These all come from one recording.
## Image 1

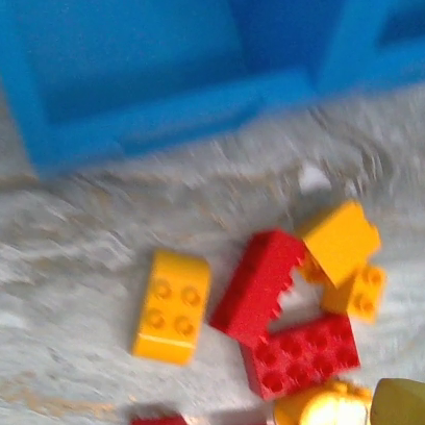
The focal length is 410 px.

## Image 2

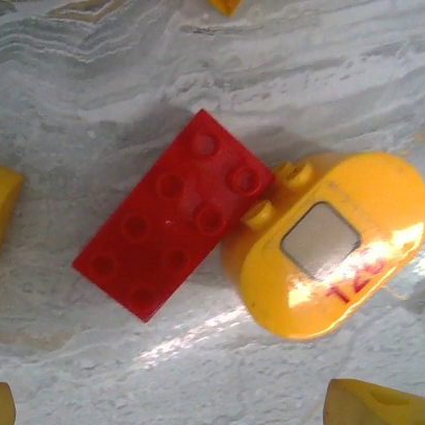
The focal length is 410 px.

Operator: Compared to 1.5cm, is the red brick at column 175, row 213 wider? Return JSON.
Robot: {"result": true}
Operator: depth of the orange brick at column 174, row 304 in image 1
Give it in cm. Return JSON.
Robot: {"result_cm": 22.0}
